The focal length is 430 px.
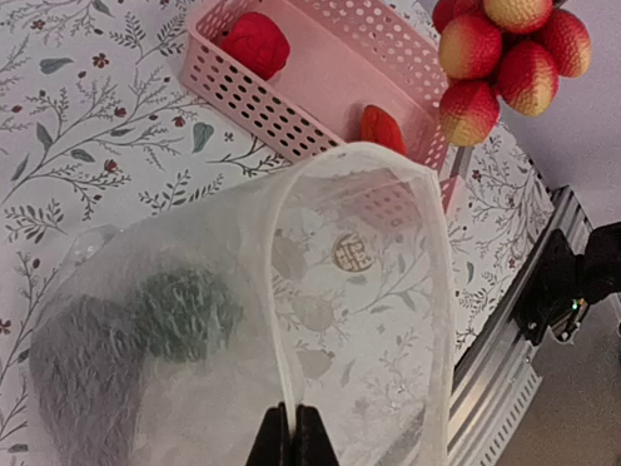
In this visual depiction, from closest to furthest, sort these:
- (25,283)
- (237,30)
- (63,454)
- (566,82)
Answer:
(63,454), (25,283), (237,30), (566,82)

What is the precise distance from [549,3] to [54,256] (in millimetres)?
372

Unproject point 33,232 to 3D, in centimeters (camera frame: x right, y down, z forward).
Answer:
(-22.0, 0.2, 29.0)

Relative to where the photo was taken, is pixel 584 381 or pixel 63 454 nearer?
pixel 63 454

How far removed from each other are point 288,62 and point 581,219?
0.591m

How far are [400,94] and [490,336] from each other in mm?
321

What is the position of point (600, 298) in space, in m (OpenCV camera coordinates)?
(0.369, 0.088, 0.457)

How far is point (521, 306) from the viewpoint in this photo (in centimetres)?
52.4

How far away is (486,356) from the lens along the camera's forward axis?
0.477 metres

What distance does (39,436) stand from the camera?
0.253m

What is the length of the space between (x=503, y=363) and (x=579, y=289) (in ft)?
0.463

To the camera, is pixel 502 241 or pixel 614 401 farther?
pixel 614 401

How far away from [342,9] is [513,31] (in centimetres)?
31.3

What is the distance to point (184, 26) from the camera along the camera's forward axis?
39.6 cm

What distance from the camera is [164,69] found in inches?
14.79

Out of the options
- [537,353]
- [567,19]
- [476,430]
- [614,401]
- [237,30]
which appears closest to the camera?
[567,19]

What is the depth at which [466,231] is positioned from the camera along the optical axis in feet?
1.673

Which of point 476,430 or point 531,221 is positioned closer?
point 476,430

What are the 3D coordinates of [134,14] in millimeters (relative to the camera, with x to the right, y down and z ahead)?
(-180, -224, 373)

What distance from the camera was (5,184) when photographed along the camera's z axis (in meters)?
0.286

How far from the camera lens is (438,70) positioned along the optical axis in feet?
1.526

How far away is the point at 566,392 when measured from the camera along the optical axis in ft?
1.780

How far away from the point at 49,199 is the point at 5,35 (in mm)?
179
